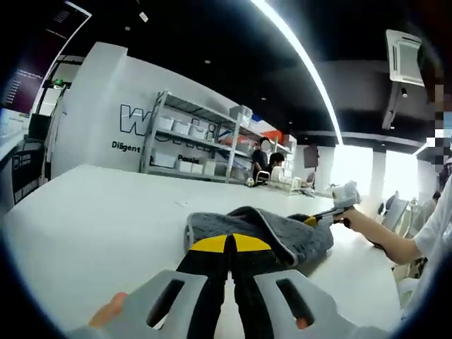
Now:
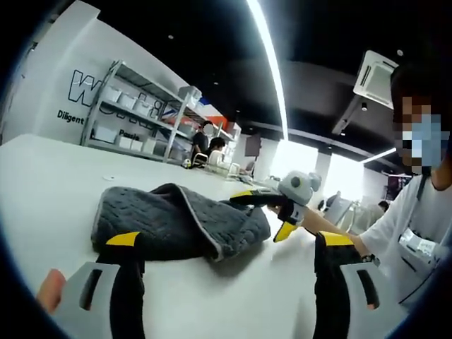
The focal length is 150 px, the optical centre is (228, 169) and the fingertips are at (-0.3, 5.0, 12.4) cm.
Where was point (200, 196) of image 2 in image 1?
[274, 215]
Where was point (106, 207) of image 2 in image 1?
[197, 231]
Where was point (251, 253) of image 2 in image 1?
[320, 259]
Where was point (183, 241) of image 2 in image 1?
[264, 253]
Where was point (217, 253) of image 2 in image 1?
[293, 261]
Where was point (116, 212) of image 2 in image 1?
[206, 235]
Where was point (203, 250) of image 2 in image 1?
[281, 259]
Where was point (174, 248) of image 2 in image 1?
[256, 258]
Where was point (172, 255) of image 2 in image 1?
[254, 264]
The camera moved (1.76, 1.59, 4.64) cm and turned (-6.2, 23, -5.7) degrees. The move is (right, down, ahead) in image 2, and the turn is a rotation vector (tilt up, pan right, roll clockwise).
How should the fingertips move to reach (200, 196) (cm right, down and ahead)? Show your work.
Match in image 1: (274, 215)
Lens distortion: small
With the camera's turn undone = (274, 215) rotated by (6.2, -23, 5.7) degrees = (208, 198)
Disparity in x = 208 − 200 = 8 px, too small to triangulate
Depth by eye ≈ 26.3 cm
Right of the camera ≈ -5.1 cm
Down from the camera ≈ 5.0 cm
Offset = (right, down, depth) − fingertips = (-5.1, 5.0, 26.3) − (-0.3, 5.0, 12.4) = (-4.8, 0.0, 13.9) cm
If I closed now, would that point be between the fingertips? no
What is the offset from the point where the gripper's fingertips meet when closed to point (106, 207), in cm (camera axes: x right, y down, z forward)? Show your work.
Match in image 1: (197, 231)
Lens distortion: too large to triangulate
Depth by eye ≈ 14.8 cm
Right of the camera ≈ -16.5 cm
Down from the camera ≈ 5.2 cm
Offset = (right, down, depth) − fingertips = (-16.5, 5.2, 14.8) − (-0.3, 5.0, 12.4) = (-16.2, 0.2, 2.4) cm
If I closed now, would that point be between the fingertips? no
